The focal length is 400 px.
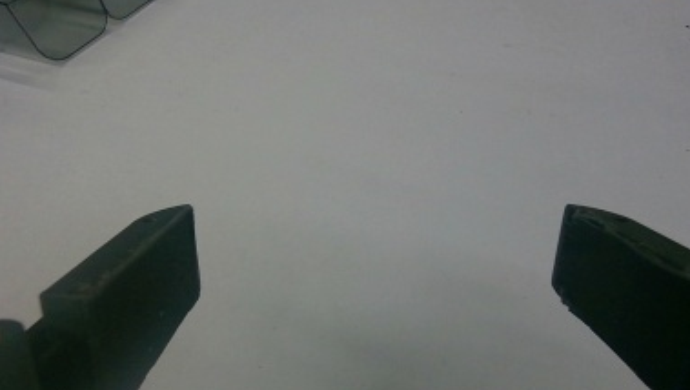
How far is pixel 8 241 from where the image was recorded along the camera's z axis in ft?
0.589

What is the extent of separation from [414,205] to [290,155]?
7.0 cm

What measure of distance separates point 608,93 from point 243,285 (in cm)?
22.7

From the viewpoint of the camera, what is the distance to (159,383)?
0.137m

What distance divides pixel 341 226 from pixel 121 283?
11.9 centimetres

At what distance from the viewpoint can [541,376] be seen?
0.442 ft

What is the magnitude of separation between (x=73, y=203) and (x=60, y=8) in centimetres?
15.3

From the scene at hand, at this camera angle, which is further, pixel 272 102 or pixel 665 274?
pixel 272 102

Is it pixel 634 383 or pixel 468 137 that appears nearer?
pixel 634 383

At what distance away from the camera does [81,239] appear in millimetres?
178

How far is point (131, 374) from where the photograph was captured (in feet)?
0.220

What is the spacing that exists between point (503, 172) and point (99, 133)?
22.3 centimetres

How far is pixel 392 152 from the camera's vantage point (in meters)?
0.206

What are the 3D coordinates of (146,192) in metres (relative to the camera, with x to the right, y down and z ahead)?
(-0.099, -0.001, 0.195)

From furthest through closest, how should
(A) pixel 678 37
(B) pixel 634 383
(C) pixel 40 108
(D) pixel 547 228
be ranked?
(A) pixel 678 37 > (C) pixel 40 108 > (D) pixel 547 228 > (B) pixel 634 383

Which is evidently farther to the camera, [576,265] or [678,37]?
[678,37]

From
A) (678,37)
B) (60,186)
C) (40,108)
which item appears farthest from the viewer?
(678,37)

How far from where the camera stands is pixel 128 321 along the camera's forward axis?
0.065m

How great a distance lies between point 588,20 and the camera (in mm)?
283

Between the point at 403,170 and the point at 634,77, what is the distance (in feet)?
0.530

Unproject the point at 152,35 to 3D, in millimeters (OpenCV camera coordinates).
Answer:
(-146, -121, 296)

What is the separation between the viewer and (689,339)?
0.200 feet

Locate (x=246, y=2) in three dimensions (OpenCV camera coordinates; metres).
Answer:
(-0.081, -0.159, 0.325)
